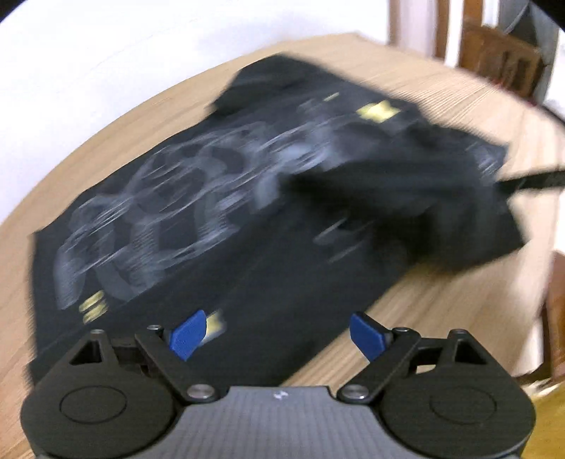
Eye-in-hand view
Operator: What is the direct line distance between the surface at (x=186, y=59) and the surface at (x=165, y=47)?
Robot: 71 millimetres
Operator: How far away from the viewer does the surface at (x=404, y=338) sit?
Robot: 84 millimetres
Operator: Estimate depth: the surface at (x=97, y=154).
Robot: 425 millimetres
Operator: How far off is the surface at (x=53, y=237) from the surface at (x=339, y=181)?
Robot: 434 millimetres
